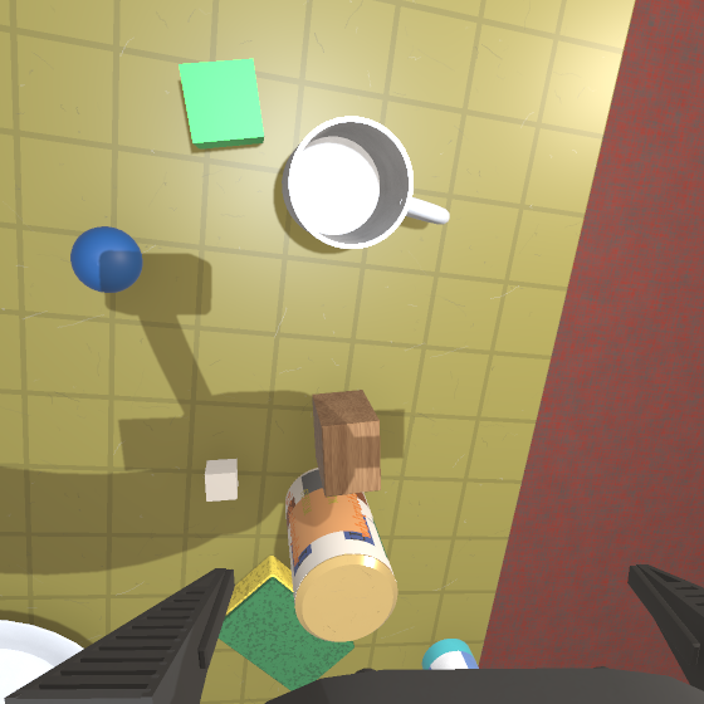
Prompt: Is the camera more than 50 cm away from the can located at (336, 562)? Answer yes or no.
Response: no

Prompt: I want the one farther from the camera, the sponge located at (277, 629) or the mug located at (352, 184).
Response: Farther: the sponge

Prompt: How far is the cube located at (221, 479) from me, looking through this camera?
Response: The camera is 40.3 cm from the cube located at (221, 479).

Prompt: From the camera, how far is the ball located at (106, 259)?
Response: It's 32.8 cm away.

Prompt: From the camera, how far is the block located at (346, 443)?
Response: It's 36.7 cm away.

